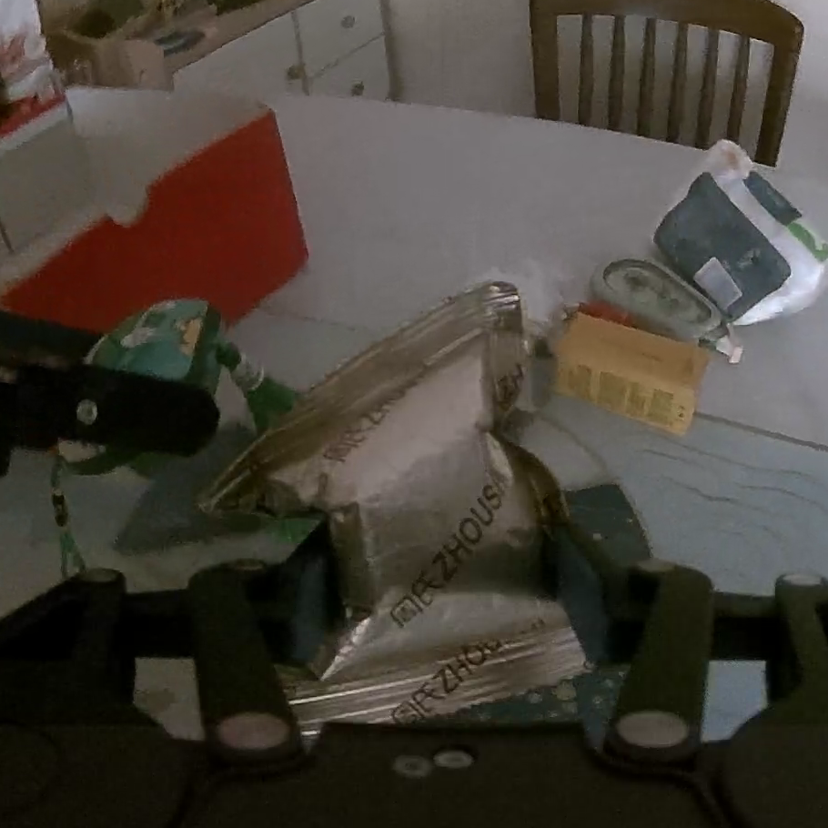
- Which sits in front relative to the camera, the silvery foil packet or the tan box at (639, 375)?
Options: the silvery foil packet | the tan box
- the silvery foil packet
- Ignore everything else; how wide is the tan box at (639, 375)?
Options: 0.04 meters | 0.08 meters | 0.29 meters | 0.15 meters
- 0.04 meters
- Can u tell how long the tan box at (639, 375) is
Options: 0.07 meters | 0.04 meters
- 0.07 meters
